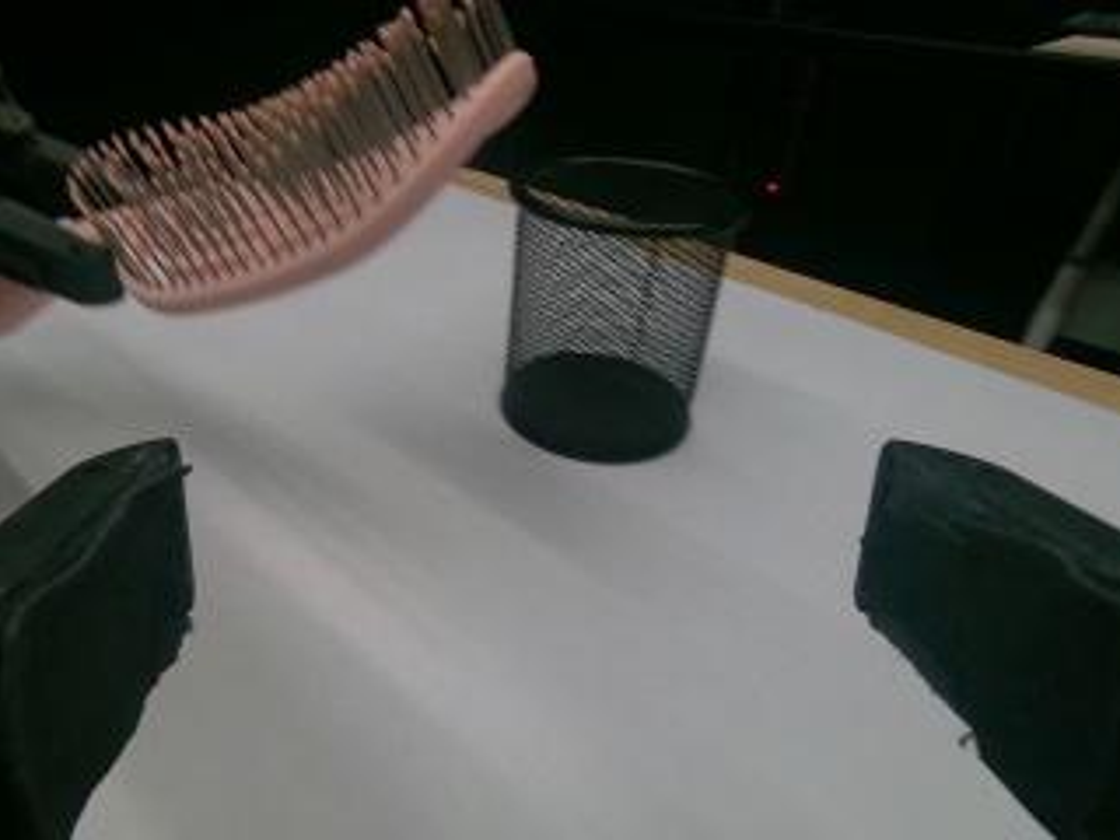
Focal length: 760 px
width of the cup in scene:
0.075 m.
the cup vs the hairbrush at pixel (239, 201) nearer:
The hairbrush.
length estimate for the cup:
0.126 m.
